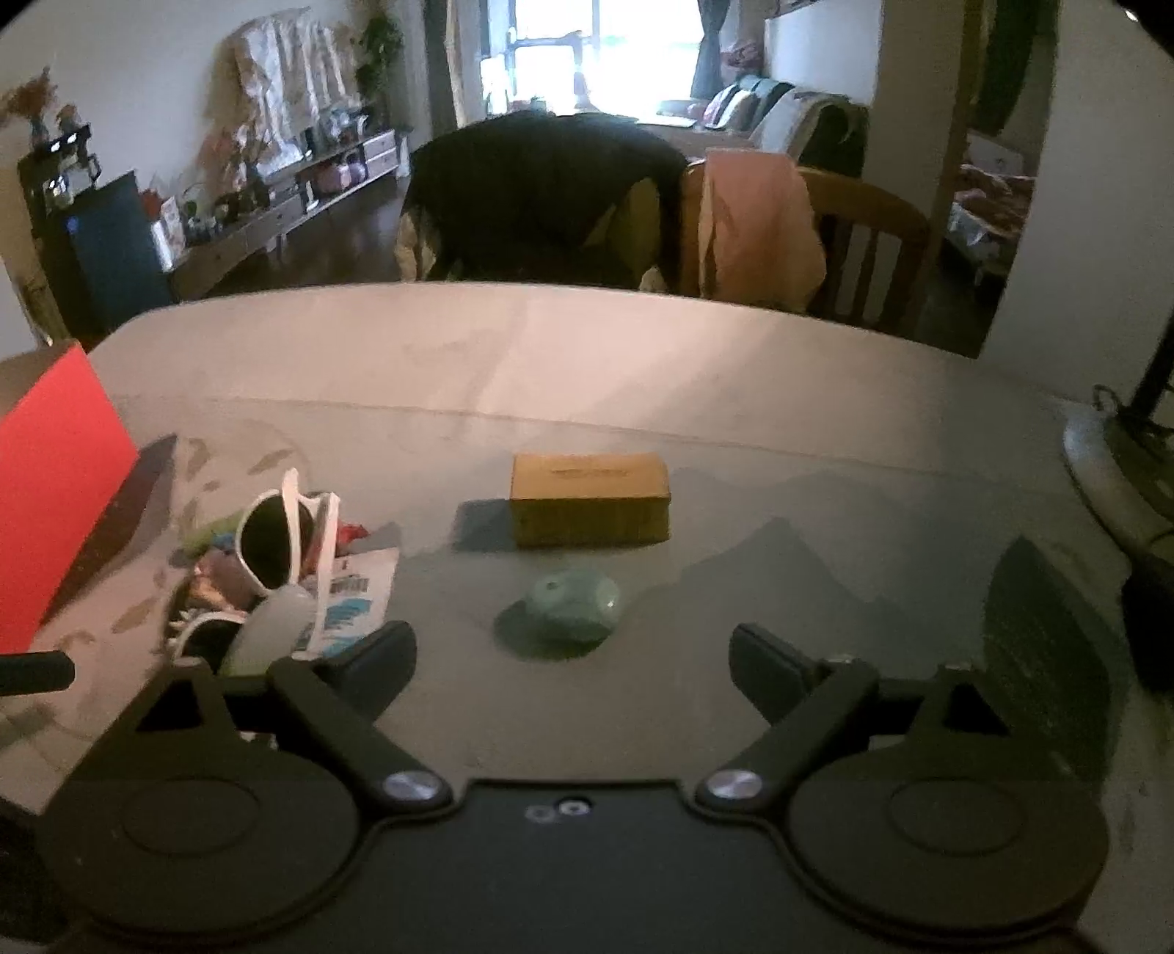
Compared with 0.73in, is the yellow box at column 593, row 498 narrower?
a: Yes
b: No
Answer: b
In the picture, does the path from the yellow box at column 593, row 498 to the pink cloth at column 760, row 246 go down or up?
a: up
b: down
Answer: a
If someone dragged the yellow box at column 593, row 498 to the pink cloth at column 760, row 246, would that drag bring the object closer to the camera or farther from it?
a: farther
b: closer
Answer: a
